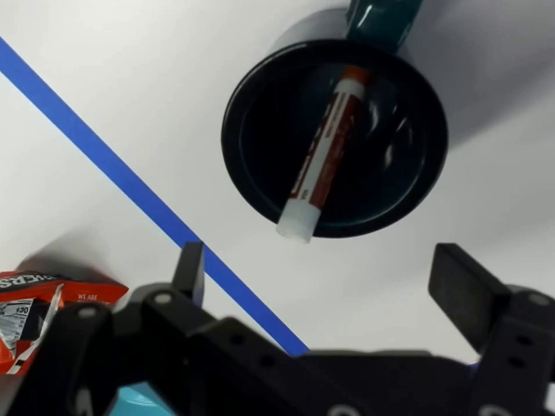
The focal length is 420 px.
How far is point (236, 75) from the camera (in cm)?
28.8
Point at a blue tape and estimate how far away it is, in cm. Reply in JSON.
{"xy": [125, 179], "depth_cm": 36.0}
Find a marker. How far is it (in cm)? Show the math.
Location: (325, 150)
Edges: (310, 147), (340, 160)
Span in pixels = √((340 − 310)² + (160 − 147)²) = 33 px
Physical span ≈ 1.7 cm
Distance = focal length × physical span ÷ span in pixels = 420 × 1.7 ÷ 33 = 21.6 cm
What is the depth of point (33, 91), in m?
0.33
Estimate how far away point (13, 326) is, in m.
0.39
